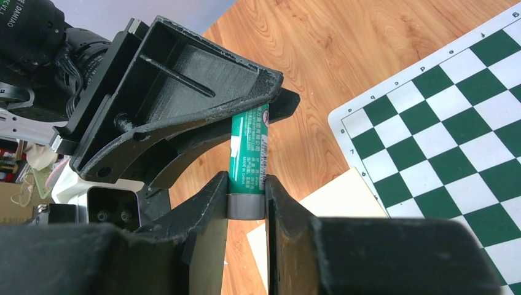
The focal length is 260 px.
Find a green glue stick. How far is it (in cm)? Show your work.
Pixel: (248, 155)
Edges: (245, 220), (250, 110)
Size in the image = sqrt((250 - 245)^2 + (220 - 110)^2) = 110 px
True size: about 5.4 cm
Distance from the camera = focal length * true size / size in the image = 260 * 5.4 / 110 = 12.8 cm
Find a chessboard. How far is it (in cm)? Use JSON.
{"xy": [427, 130], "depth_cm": 34.6}
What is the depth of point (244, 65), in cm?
13.0
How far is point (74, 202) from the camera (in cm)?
17.9
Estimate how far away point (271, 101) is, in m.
0.12
